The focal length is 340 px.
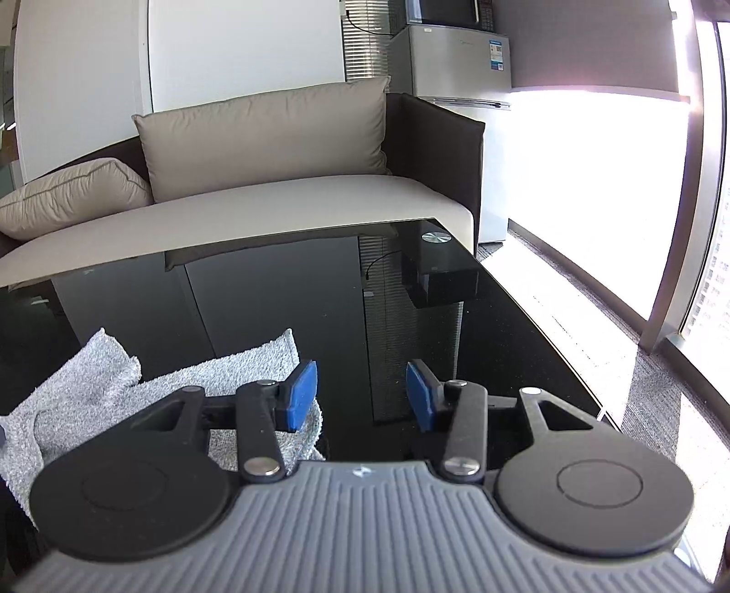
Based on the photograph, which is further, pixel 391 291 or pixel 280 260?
pixel 280 260

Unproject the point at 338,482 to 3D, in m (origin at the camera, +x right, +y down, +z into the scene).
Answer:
(-0.004, 0.033, 0.051)

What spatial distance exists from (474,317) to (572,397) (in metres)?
0.110

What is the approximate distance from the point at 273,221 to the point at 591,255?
1113mm

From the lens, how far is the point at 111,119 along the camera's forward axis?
114.8cm

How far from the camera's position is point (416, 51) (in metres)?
1.108

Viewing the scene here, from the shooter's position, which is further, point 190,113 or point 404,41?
point 404,41

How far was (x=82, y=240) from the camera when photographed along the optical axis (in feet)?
2.433

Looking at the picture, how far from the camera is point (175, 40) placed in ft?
3.474

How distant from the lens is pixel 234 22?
1067 millimetres

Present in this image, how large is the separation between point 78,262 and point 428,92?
4.379ft

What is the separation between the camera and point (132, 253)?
1.876ft

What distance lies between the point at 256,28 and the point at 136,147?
2.358 feet

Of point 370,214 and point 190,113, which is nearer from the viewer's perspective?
point 370,214

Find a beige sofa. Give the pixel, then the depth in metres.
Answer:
(274, 201), 0.824 metres

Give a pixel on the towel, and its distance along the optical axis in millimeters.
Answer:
(114, 392), 175 millimeters

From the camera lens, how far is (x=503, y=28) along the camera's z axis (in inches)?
43.58

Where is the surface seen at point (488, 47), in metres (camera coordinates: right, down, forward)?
(0.533, -1.030, 1.107)

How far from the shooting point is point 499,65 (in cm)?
115.0
